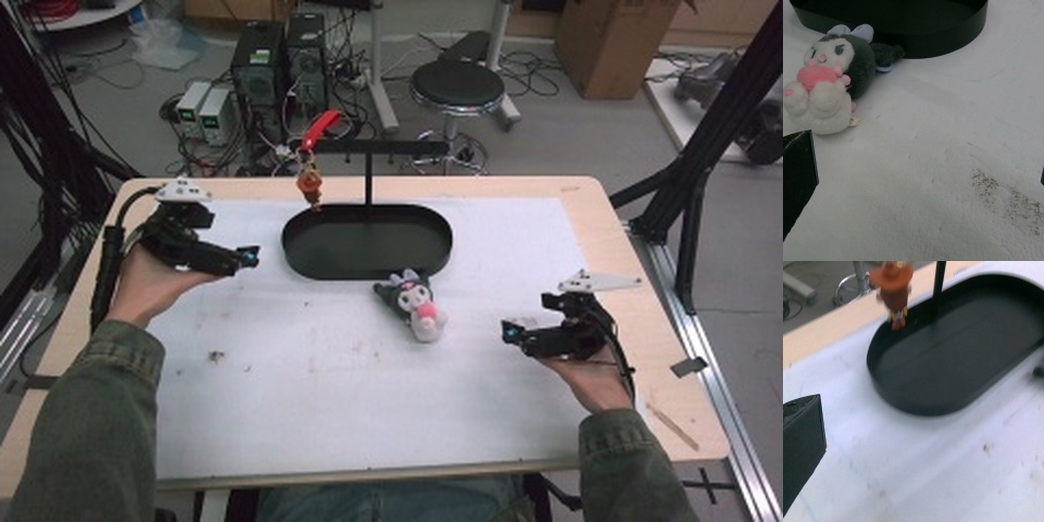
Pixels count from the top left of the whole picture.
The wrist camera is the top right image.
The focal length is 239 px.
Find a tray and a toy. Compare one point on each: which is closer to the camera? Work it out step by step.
Tray: at (890, 20), depth ~ 31.7 cm
Toy: at (827, 80), depth ~ 18.4 cm
Compare the depths: 18.4 < 31.7
Closer: toy
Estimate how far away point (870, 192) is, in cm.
17.7
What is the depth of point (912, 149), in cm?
19.4
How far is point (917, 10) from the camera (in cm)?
32.2
